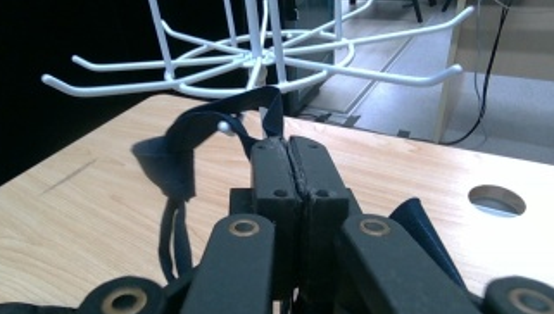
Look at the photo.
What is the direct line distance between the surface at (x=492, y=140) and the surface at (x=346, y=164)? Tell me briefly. That's roughly 144.4 cm.
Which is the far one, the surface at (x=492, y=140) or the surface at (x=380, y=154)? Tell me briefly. The surface at (x=492, y=140) is more distant.
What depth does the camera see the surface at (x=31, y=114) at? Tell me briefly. Its depth is about 110.6 cm.
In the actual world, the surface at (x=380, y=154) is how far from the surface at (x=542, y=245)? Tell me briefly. Approximately 18.4 cm.
